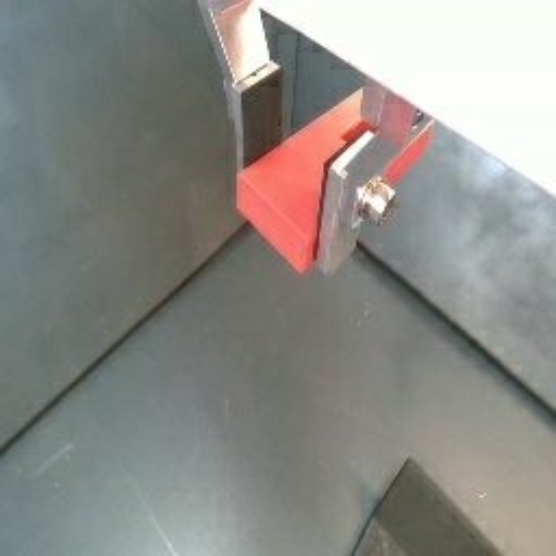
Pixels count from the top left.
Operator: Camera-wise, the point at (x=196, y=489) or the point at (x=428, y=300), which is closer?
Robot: The point at (x=196, y=489), I think.
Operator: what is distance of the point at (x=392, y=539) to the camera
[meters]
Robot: The depth is 0.223 metres.
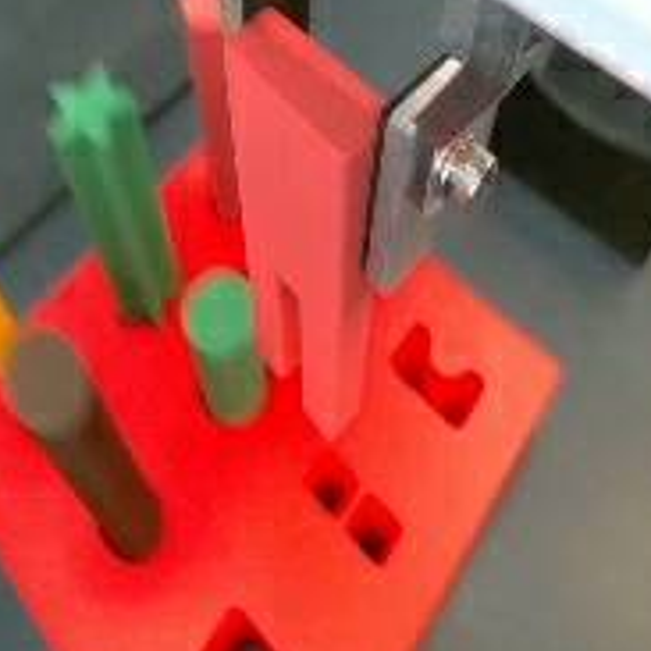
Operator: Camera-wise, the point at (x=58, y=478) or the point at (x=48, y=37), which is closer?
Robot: The point at (x=58, y=478), I think.
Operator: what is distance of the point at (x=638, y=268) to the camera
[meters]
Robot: The depth is 0.377 metres.
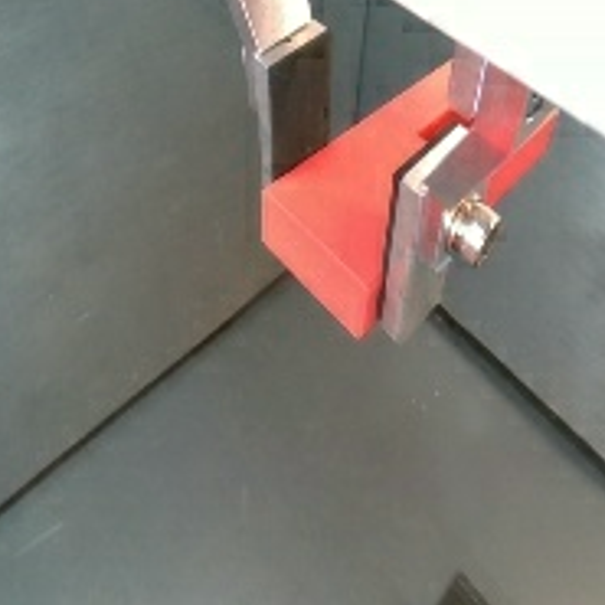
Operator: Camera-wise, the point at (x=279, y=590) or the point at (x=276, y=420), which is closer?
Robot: The point at (x=279, y=590), I think.
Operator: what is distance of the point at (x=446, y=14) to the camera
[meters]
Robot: The depth is 0.081 metres.
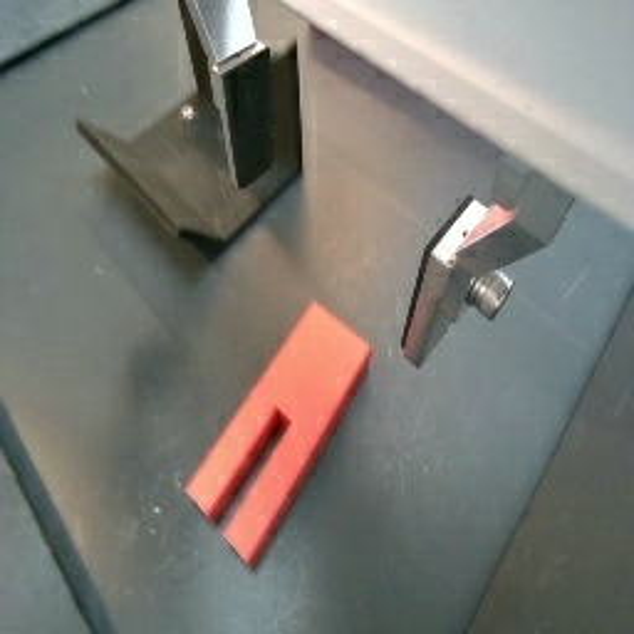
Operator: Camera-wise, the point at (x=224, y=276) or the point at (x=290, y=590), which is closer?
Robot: The point at (x=290, y=590), I think.
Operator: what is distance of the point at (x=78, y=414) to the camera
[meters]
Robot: The depth is 0.215 metres.
